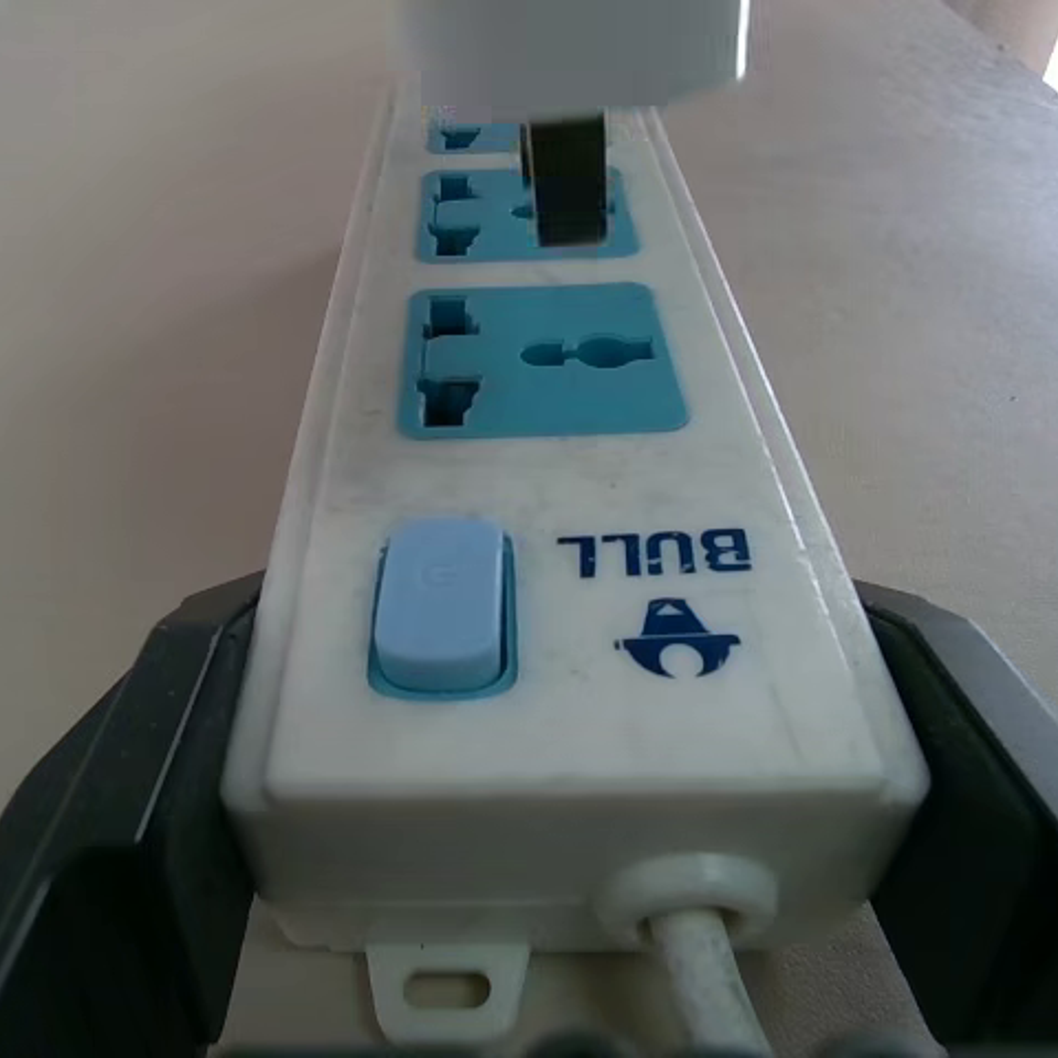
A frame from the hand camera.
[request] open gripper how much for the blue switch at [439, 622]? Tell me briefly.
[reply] Just about 1.1 centimetres.
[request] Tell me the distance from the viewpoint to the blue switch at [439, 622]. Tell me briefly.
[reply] 7.3 centimetres, roughly.
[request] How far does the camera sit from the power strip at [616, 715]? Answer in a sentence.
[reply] It's about 7.0 centimetres away.
